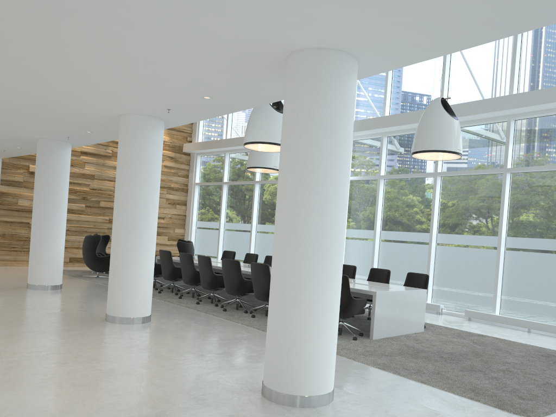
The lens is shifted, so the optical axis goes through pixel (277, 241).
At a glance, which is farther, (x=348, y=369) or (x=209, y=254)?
(x=209, y=254)

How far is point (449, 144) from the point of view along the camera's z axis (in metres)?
8.16

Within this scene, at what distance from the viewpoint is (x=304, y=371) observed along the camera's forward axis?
164 inches

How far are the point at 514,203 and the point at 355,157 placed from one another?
4.44 metres

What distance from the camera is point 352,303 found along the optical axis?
7093 millimetres

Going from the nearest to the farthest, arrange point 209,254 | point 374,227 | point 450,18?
point 450,18
point 374,227
point 209,254

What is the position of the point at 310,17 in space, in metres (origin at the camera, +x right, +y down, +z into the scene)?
(0.24, -1.67, 3.58)

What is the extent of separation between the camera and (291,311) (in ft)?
13.7

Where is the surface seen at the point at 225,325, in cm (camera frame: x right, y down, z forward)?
(-82, 132, 758)

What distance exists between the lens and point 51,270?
9.94 metres

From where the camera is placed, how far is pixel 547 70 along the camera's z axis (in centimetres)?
950

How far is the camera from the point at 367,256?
12.6 meters

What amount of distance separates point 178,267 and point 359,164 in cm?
564

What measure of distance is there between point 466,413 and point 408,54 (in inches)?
126

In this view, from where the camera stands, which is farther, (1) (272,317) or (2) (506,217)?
(2) (506,217)

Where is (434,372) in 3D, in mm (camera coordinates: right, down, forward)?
(1826, 1524, 5631)

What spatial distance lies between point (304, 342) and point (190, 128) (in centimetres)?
1495

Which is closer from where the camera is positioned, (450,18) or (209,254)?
(450,18)

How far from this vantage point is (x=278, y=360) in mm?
4226

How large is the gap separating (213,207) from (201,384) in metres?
13.0

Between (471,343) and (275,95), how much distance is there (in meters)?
4.90

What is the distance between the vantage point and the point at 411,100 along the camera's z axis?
11.9m

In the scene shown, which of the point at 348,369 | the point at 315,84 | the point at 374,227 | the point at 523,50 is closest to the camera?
the point at 315,84
